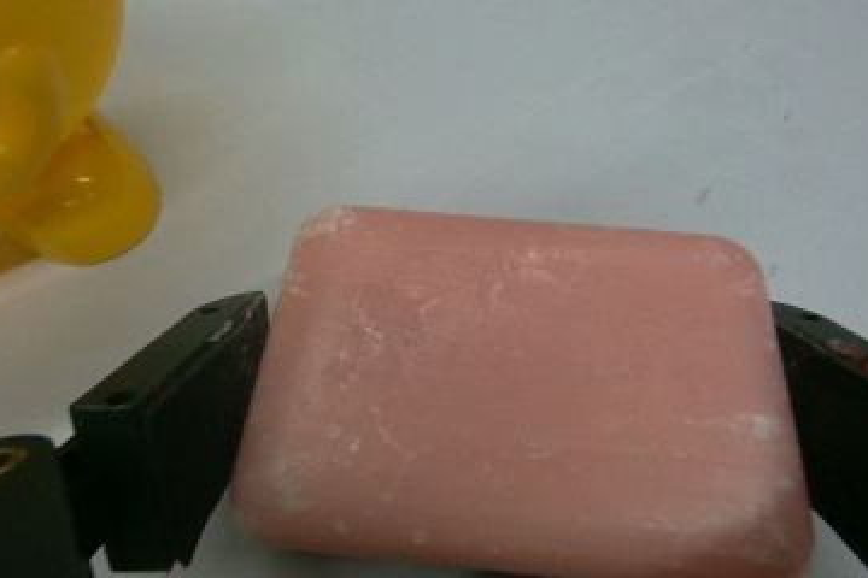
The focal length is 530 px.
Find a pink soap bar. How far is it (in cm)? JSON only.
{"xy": [519, 420], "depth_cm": 6.7}
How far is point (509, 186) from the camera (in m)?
0.122
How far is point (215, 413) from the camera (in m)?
0.072
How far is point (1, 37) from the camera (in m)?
0.071
